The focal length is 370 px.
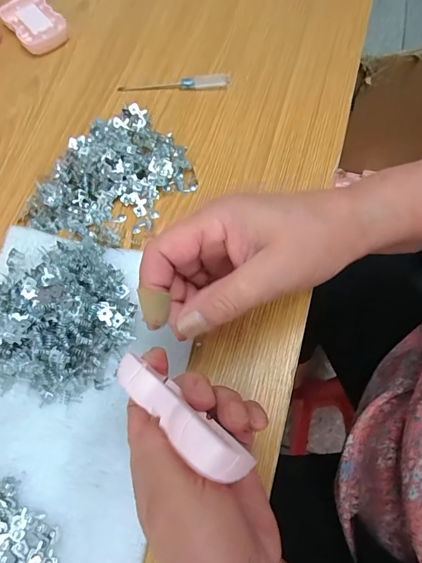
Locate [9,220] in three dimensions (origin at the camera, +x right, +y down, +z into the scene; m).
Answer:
(-0.191, -0.057, 0.351)

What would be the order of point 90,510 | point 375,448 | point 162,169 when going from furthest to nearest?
point 162,169 → point 375,448 → point 90,510

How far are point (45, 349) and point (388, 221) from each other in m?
0.24

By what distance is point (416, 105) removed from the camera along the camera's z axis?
3.087 ft

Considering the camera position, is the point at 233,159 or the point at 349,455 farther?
the point at 233,159

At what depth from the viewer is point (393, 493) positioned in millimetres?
287

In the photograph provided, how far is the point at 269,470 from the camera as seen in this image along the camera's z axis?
0.808 ft

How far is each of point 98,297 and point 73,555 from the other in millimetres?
177

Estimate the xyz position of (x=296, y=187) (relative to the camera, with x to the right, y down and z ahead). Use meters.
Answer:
(0.078, -0.087, 0.357)

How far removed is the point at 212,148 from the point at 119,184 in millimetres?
101

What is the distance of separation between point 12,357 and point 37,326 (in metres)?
0.03

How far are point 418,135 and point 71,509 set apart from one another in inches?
43.43

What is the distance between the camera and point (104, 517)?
0.786ft

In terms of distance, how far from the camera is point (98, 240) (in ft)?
1.09

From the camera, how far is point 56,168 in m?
0.36

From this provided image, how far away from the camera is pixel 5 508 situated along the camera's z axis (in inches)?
9.54

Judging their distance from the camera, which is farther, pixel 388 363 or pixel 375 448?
pixel 388 363

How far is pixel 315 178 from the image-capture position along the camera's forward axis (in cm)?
35.7

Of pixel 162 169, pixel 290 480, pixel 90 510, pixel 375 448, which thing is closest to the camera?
pixel 90 510

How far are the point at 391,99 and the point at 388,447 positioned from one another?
0.90m

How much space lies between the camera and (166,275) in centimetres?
21.3

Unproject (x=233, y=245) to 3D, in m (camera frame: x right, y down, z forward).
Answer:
(0.012, -0.019, 0.210)

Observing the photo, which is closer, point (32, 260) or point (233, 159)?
point (32, 260)
